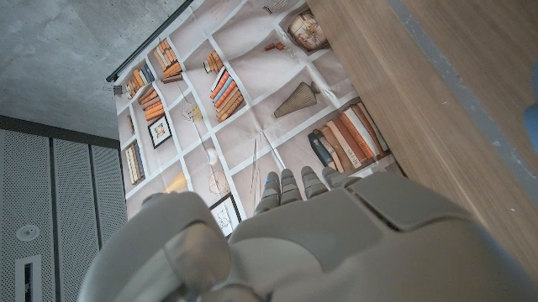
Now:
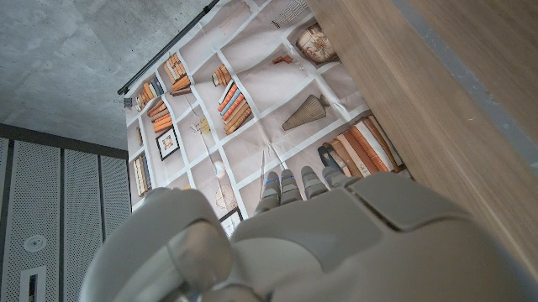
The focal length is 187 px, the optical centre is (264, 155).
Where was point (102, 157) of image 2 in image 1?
[94, 147]
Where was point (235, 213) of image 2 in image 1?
[228, 198]
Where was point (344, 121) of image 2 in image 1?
[333, 108]
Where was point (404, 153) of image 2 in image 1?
[389, 138]
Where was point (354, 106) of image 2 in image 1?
[343, 94]
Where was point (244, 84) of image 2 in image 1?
[236, 71]
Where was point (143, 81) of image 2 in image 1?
[133, 68]
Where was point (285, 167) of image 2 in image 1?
[278, 156]
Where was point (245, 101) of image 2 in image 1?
[237, 89]
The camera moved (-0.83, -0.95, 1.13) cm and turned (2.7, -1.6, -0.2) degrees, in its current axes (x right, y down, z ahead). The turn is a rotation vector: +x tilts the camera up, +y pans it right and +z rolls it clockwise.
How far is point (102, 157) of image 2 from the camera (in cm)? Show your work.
Match in image 1: (94, 147)
Lens distortion: small
Corrected for the turn = (94, 147) rotated by (-2.7, 1.6, 0.2) degrees = (103, 155)
Disparity in y = 155 - 157 = -2 px, too small to triangulate
Depth ~ 136.6 cm
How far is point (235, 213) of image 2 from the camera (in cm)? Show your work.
Match in image 1: (228, 198)
Lens distortion: small
Corrected for the turn = (228, 198) rotated by (-2.7, 1.6, 0.2) degrees = (233, 207)
Disparity in y = 207 - 213 = -6 px, too small to triangulate
Depth ~ 52.5 cm
